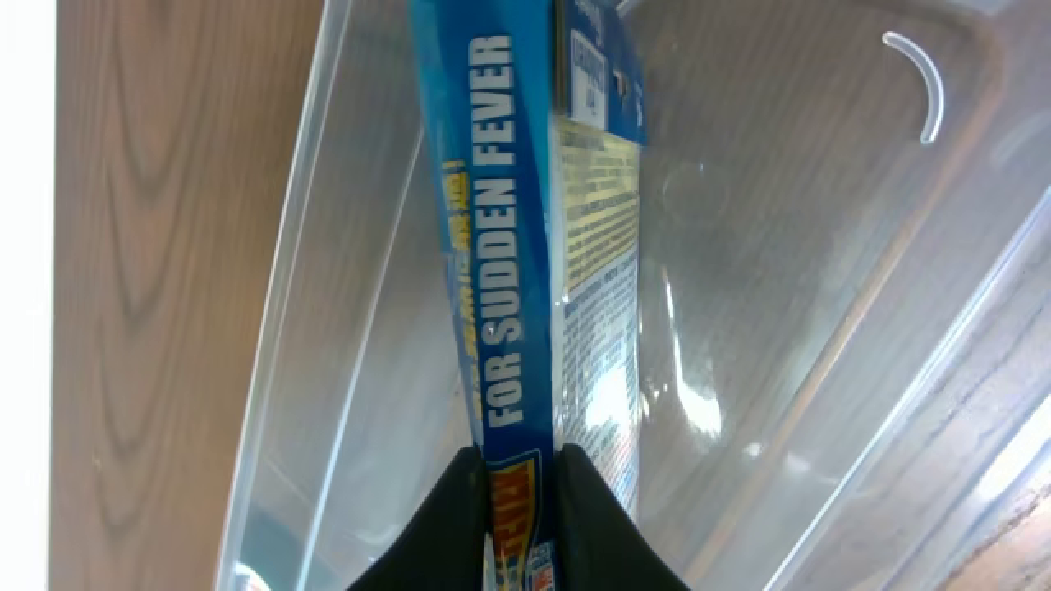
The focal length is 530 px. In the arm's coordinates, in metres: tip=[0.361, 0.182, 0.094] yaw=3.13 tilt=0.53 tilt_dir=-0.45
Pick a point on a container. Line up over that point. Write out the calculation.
Container: pixel (844, 271)
Where the gripper would land: (519, 488)
Gap right in the picture ≈ 0.052 m
Gap up in the picture ≈ 0.028 m
Picture right, in the arm's axes = (cos(yaw), sin(yaw)) = (cos(3.13), sin(3.13)) = (-1.000, 0.012)
Picture up, in the arm's axes = (-sin(yaw), cos(yaw)) = (-0.012, -1.000)
Move = gap right × picture right + gap up × picture up = 0.052 × (-1.000, 0.012) + 0.028 × (-0.012, -1.000) = (-0.052, -0.027) m
Target = tip + move = (0.361, 0.182) + (-0.052, -0.027) = (0.309, 0.155) m
Length of the move = √((-0.052)² + (-0.027)²) = 0.059 m
Lined up before the move (within 0.02 m)? 0.059 ≥ 0.02, so no
